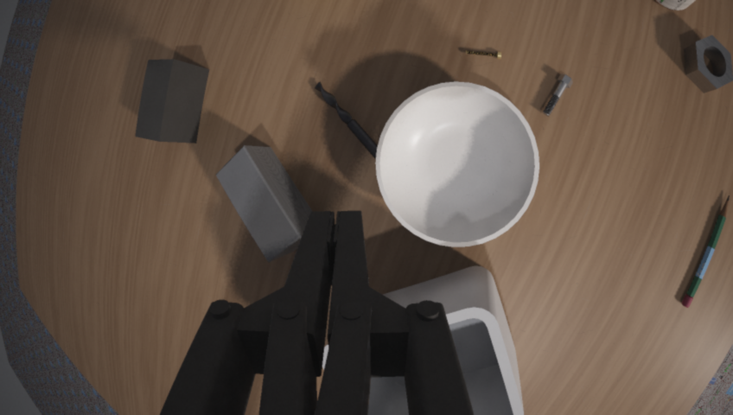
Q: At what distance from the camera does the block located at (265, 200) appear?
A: 25.8 cm
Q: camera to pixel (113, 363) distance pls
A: 43.5 cm
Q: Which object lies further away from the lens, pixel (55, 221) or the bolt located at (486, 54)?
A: pixel (55, 221)
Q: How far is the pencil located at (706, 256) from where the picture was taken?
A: 19.1 cm
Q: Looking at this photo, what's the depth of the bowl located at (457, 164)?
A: 25.0 cm
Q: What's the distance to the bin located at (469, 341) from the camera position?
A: 26.2 cm
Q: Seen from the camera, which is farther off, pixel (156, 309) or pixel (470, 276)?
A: pixel (156, 309)
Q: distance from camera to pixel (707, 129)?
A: 18.7 cm
